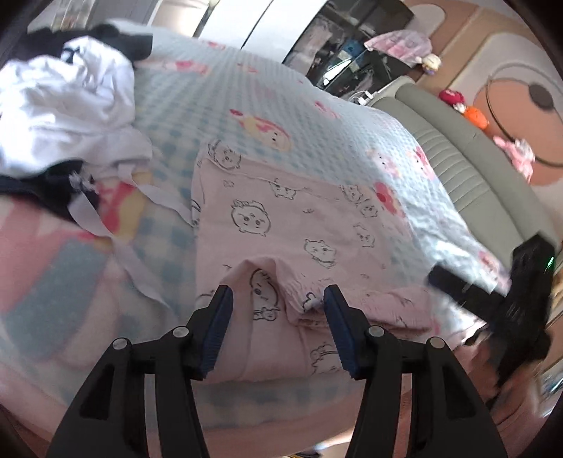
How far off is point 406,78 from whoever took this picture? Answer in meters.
Approx. 1.059 meters.

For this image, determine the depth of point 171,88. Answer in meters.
Approx. 0.313 meters.

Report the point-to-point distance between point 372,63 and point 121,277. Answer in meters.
Approx. 2.487 meters.

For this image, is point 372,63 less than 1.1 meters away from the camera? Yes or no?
No.

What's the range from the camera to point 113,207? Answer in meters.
Approx. 0.128 meters.

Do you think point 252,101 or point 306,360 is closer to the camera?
Point 306,360.

